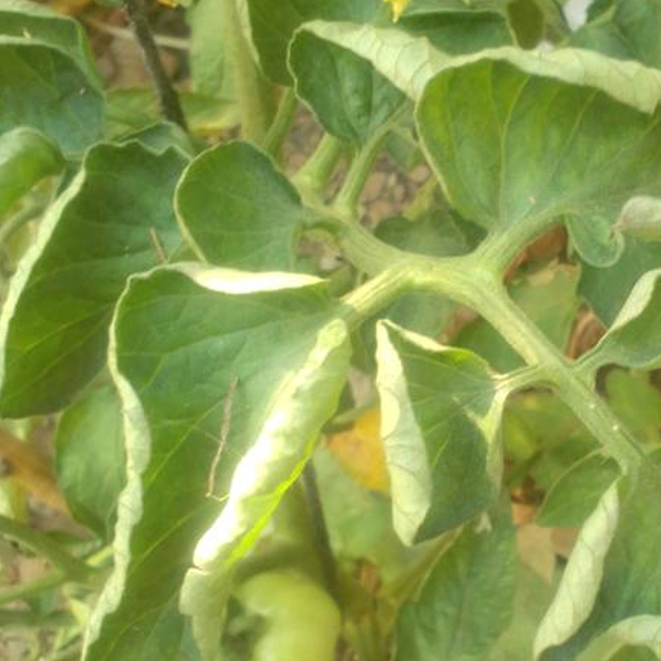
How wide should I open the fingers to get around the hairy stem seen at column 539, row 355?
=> about 7 mm
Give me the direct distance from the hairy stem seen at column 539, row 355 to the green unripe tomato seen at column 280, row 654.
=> about 225 mm
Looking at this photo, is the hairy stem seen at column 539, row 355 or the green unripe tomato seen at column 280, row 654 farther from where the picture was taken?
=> the green unripe tomato
